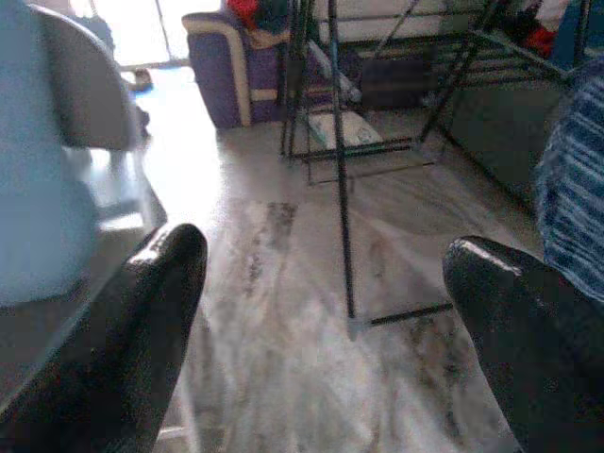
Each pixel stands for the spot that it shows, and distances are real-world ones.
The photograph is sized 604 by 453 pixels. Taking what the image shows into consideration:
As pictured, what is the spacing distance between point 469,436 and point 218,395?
0.515m

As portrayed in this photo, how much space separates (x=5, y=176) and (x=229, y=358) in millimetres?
585

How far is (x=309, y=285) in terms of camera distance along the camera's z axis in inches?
40.57

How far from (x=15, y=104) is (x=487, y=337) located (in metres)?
0.550

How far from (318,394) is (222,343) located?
0.256m

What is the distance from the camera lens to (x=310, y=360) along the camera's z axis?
34.33 inches

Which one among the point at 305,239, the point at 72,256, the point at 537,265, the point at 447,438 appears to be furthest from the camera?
the point at 305,239

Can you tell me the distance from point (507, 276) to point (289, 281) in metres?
0.977

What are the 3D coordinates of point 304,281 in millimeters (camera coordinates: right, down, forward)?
(-2, 151, 1039)

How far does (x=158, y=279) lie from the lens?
70 mm

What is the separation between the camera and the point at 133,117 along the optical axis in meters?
0.525

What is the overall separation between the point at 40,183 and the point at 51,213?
0.040 metres

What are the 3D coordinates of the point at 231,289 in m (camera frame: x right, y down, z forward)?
(-0.196, 0.169, 1.026)

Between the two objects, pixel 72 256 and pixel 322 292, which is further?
pixel 322 292

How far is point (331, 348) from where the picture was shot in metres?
0.893

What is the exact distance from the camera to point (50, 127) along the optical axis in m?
0.481

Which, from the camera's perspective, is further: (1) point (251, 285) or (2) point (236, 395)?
(1) point (251, 285)

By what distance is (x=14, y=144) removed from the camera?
17.92 inches

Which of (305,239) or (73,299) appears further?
(305,239)

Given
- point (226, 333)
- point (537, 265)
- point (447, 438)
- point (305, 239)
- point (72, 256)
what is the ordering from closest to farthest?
1. point (537, 265)
2. point (72, 256)
3. point (447, 438)
4. point (226, 333)
5. point (305, 239)

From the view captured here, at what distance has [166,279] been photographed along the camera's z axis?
7.2 cm

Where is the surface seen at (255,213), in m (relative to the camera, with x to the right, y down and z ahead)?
(-0.162, -0.040, 1.252)

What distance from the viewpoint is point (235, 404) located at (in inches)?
31.56
